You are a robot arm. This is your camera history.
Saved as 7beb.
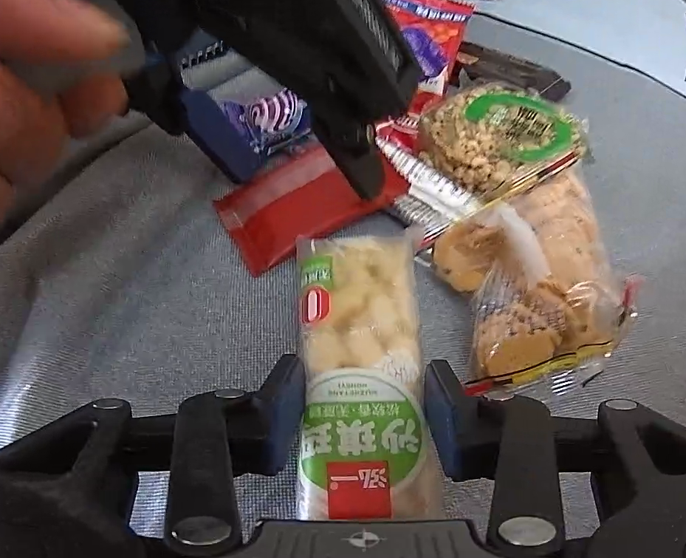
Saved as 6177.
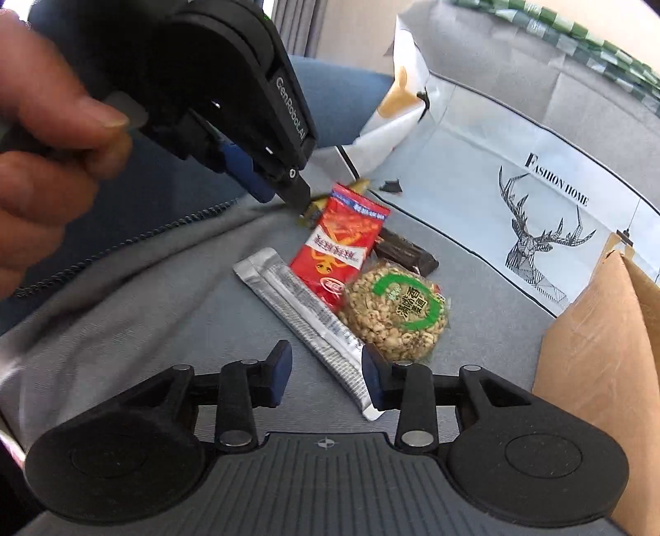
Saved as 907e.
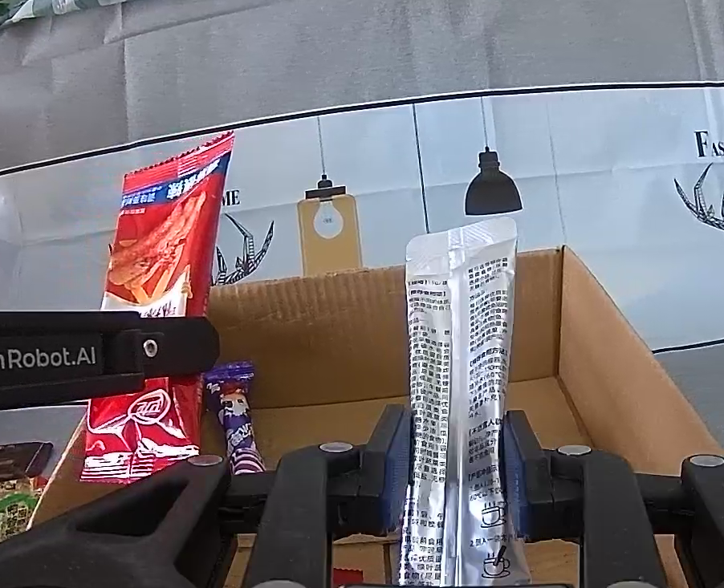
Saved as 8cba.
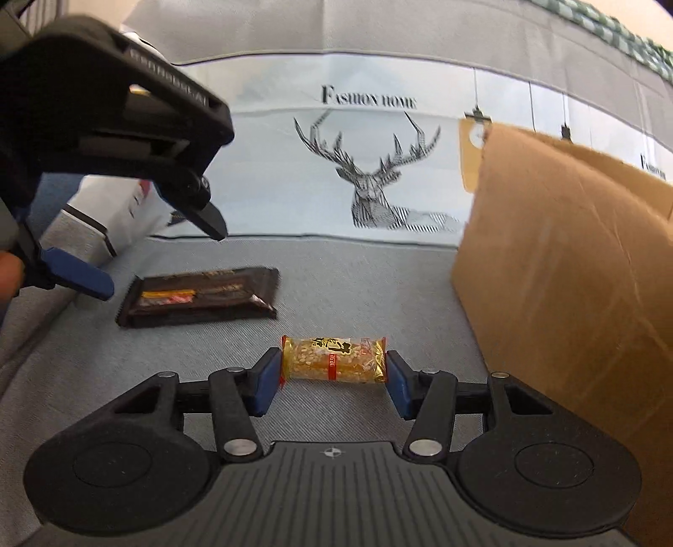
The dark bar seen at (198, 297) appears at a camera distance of 20 centimetres.
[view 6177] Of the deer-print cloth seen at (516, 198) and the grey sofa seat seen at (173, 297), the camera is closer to the grey sofa seat.
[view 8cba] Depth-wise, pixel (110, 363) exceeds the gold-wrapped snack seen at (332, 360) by 3 centimetres.
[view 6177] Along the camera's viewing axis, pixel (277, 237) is 30 centimetres out.
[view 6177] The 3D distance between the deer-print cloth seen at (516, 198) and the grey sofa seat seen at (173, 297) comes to 49 centimetres.
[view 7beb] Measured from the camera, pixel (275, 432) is 10 centimetres away.
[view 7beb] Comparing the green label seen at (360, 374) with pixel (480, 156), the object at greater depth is pixel (480, 156).
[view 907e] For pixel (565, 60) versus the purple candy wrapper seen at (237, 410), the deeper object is pixel (565, 60).
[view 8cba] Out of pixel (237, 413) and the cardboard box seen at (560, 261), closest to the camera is pixel (237, 413).
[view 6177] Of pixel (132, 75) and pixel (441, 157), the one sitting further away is pixel (441, 157).
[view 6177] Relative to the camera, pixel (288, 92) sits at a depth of 10 centimetres.
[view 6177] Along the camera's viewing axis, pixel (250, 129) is 11 centimetres out.
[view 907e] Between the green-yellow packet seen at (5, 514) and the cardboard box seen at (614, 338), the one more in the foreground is the cardboard box.
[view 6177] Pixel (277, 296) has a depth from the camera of 24 centimetres.
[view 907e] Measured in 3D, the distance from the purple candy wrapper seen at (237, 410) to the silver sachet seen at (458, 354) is 28 centimetres.
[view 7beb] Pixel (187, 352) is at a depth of 20 centimetres.
